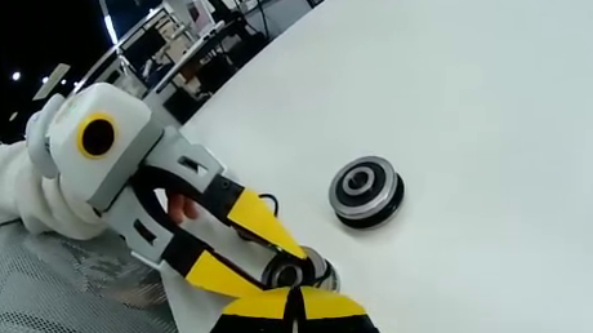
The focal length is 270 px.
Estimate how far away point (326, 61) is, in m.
0.354
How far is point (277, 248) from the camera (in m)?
0.138
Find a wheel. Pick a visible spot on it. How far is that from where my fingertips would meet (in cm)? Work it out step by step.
Where the fingertips would meet: at (295, 285), depth ≈ 12.5 cm
Wheel: at (365, 191), depth ≈ 14.2 cm
Forward = object depth − fingertip depth = 14.2 − 12.5 = 1.7 cm
Right of the fingertips ≈ 3.8 cm
Down from the fingertips ≈ -4.5 cm
Total distance = √(forward² + right² + down²) = √(1.7² + 3.8² + (-4.5)²) = 6.1 cm
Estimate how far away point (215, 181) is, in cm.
15.6
